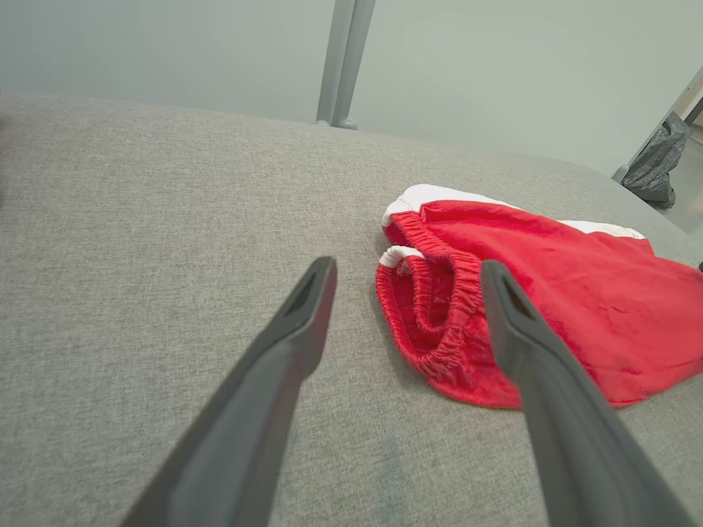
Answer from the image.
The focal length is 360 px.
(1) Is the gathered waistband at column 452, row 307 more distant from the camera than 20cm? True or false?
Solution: false
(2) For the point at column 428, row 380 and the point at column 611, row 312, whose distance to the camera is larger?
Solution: point at column 611, row 312
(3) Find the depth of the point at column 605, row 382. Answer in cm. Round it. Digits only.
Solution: 19
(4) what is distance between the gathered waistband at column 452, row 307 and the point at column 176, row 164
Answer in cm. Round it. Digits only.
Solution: 21
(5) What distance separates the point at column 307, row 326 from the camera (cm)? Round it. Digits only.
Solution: 8
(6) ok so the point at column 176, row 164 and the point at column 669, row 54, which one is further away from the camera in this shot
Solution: point at column 669, row 54
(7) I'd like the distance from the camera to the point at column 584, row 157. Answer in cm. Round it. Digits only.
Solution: 93
